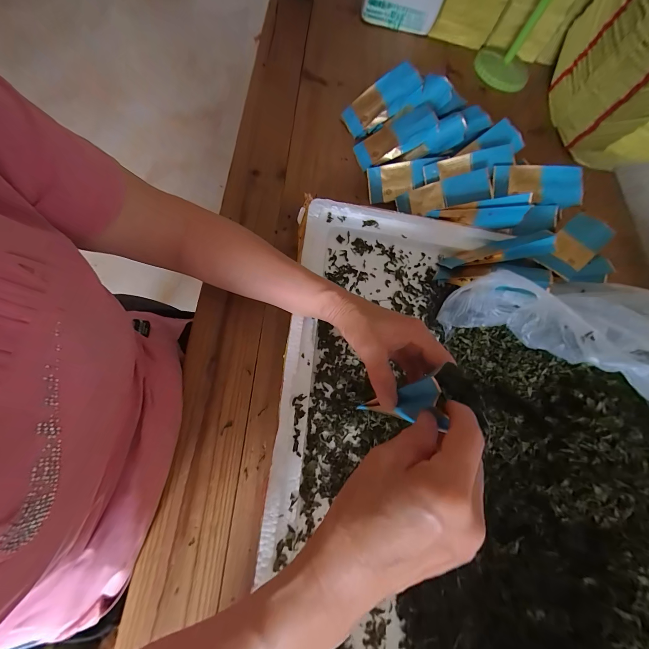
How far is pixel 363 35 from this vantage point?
0.592m

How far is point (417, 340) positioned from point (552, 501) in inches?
8.61

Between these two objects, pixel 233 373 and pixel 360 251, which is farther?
pixel 360 251

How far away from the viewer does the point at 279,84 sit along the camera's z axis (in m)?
0.485

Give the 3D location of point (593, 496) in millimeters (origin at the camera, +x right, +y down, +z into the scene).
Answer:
(243, 155, 255)

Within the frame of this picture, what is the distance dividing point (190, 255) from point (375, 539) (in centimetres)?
28.2

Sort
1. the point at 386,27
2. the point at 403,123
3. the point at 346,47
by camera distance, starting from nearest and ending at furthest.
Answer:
1. the point at 403,123
2. the point at 386,27
3. the point at 346,47

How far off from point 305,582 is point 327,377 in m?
0.203

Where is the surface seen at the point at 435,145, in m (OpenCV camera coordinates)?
(0.174, -0.279, 0.439)

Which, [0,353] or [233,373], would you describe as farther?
[233,373]

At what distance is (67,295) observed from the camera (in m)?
0.179

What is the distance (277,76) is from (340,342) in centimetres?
47.7

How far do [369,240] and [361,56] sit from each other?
55.5 centimetres

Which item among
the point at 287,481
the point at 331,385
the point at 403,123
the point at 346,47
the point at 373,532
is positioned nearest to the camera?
the point at 373,532

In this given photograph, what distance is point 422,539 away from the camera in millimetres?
139

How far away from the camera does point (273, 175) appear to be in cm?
42.4

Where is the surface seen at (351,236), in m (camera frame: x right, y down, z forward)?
(0.037, -0.122, 0.388)

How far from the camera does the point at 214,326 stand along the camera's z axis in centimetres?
35.9

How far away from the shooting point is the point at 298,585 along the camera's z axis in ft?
0.465

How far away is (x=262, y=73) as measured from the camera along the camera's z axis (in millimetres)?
482

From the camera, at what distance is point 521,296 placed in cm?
32.2

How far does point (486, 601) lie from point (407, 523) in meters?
0.249

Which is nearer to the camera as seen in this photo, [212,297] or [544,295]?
[544,295]
